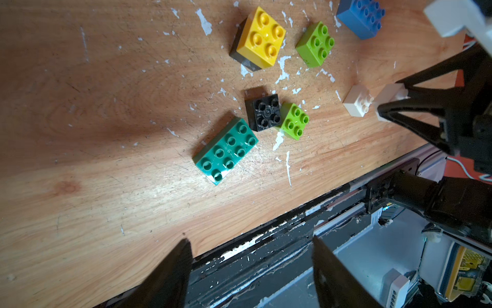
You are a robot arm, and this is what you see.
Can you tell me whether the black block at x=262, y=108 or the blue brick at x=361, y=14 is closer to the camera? The black block
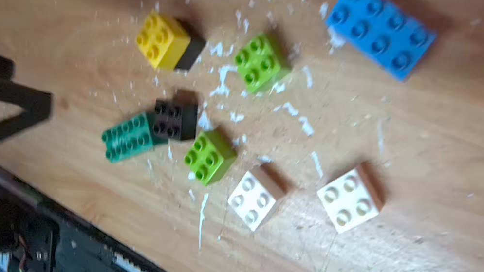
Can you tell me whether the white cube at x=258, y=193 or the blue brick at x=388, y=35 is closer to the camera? The blue brick
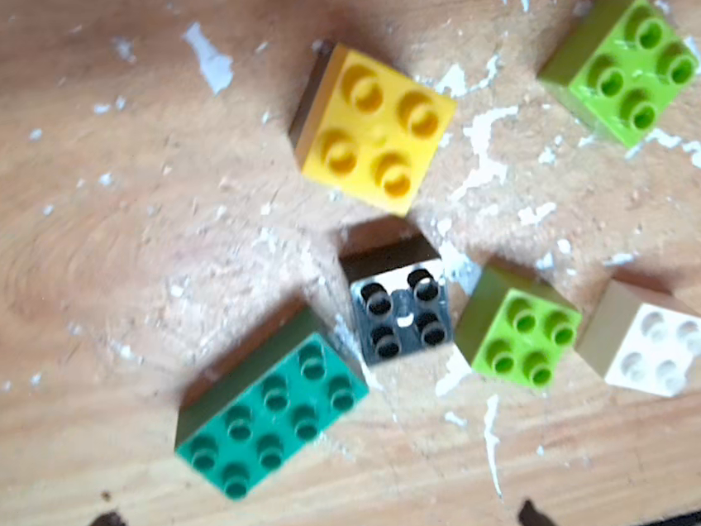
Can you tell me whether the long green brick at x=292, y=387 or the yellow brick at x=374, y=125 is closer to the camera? The yellow brick
